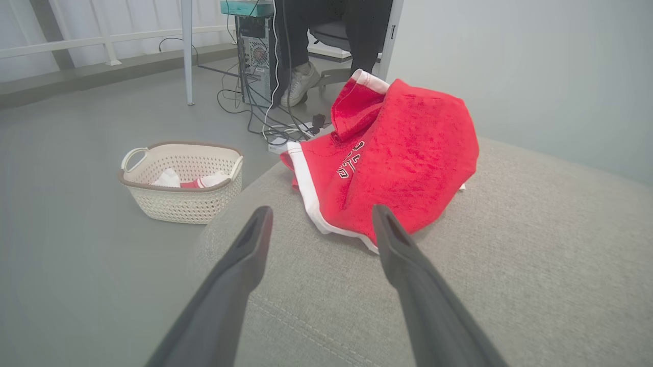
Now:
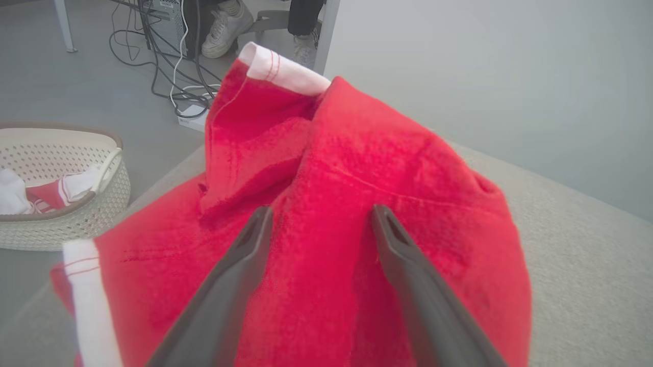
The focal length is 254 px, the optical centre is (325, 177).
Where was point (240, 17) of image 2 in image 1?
[310, 76]
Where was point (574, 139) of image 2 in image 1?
[600, 141]
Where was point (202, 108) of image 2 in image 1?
[284, 139]
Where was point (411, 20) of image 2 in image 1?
[446, 61]
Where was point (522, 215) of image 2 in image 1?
[523, 163]
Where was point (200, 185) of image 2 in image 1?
[332, 133]
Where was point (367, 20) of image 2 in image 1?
[412, 65]
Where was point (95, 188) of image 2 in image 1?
[230, 177]
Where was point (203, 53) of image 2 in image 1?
[281, 103]
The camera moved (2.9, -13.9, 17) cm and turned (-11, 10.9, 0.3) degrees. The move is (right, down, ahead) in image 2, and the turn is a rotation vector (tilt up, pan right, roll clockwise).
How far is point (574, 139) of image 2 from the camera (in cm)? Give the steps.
In image 1: (600, 141)
Lens distortion: too large to triangulate
Depth: about 53.0 cm
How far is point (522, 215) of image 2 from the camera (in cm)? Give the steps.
In image 1: (523, 163)
Lens distortion: small
Corrected for the turn = (523, 163) rotated by (11, -10.9, -0.3) degrees = (458, 117)
Disparity in y = 117 - 215 = -98 px
Pixels from centre = 117 - 177 = -60 px
Depth = (focal length * move down - pixels from centre * move ahead) / disparity = (254 * (-13.9) - (-60) * 17) / (-98) = (-3530.6 - (-1020)) / (-98) = -2510.6 / (-98) = 25.6 cm
